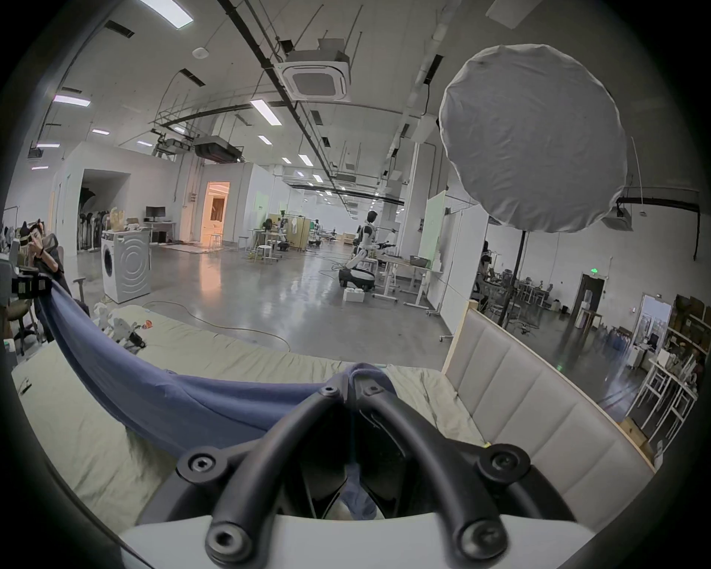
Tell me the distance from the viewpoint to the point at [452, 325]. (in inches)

103.0

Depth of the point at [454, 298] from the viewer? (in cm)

276.5

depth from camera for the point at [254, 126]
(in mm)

5091

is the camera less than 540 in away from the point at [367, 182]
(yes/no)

Yes.

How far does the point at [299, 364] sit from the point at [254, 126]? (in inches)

296.8

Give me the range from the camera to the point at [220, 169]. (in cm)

557.6

